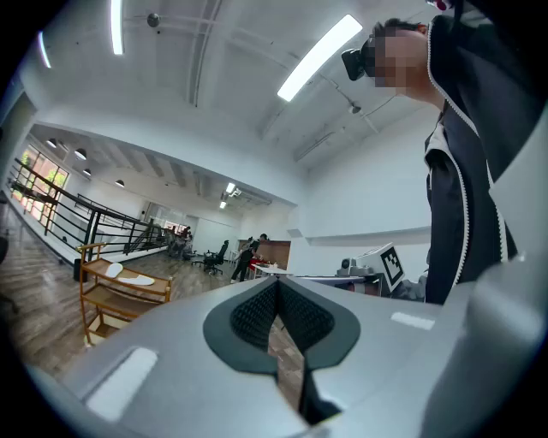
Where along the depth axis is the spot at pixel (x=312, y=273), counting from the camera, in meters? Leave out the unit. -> 2.141
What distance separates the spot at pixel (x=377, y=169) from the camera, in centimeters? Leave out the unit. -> 149.2
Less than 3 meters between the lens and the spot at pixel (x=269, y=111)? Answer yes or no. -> yes
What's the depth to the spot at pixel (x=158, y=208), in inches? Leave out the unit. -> 208.0
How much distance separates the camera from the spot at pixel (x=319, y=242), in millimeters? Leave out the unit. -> 2221
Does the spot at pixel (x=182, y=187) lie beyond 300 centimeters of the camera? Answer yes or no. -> yes
